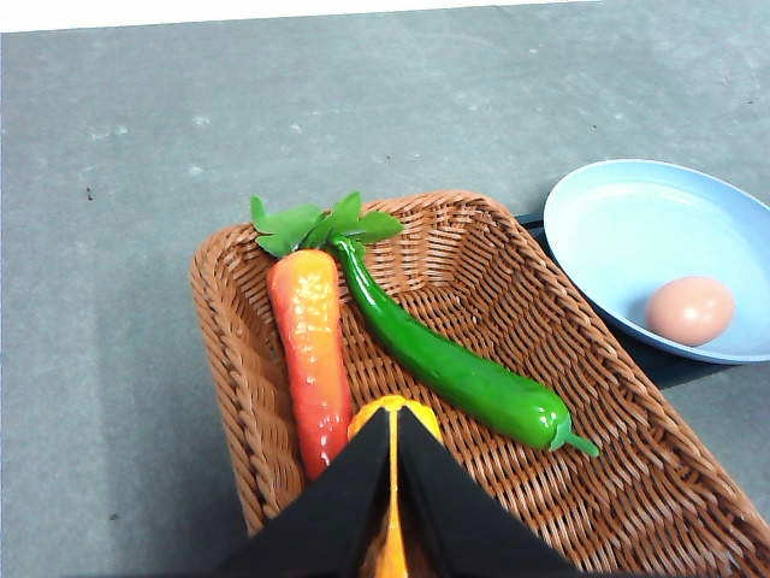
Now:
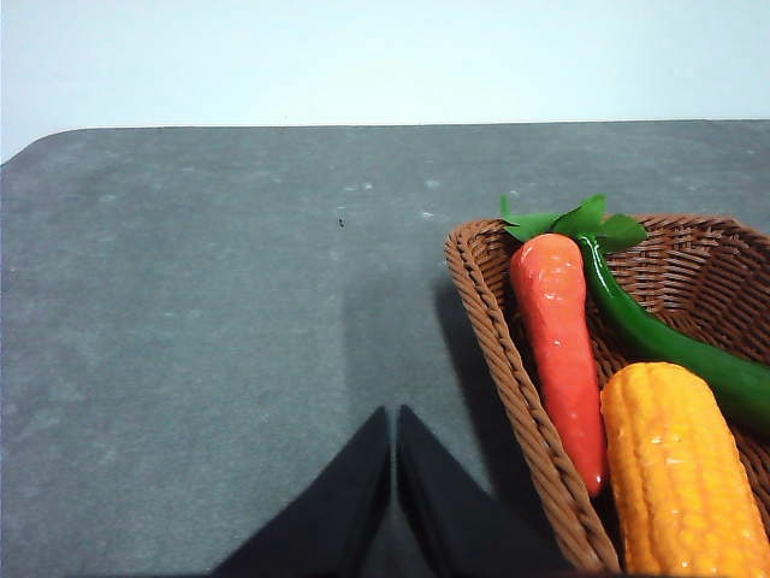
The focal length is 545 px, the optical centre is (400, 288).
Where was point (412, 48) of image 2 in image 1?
out of view
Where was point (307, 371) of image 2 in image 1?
[55, 426]
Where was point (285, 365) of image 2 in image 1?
[29, 422]
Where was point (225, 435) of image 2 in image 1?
out of view
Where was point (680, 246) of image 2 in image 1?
[439, 225]
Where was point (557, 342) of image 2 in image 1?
[308, 379]
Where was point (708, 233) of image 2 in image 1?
[462, 210]
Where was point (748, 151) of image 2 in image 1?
[531, 50]
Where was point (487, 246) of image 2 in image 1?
[244, 256]
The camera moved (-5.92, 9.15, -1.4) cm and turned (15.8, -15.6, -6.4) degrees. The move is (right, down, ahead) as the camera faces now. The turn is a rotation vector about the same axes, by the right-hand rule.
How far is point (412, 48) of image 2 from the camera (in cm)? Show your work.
Same point in image 1: out of view, so can't triangulate
Estimated depth ≈ 68.2 cm
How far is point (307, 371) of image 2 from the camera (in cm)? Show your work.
Same point in image 1: (55, 426)
Lens distortion: small
Without the rotation = (55, 426) rotated by (-15.8, 15.6, 6.4) degrees = (194, 540)
Disparity in y = 540 - 371 = 169 px
Pixels from centre = 540 - 288 = 252 px
Depth = (focal length * move down - pixels from centre * move ahead) / disparity = (545 * 9.15 - 252 * (-1.4)) / 169 = (4986.75 - (-352.8)) / 169 = 5339.55 / 169 = 31.6 cm
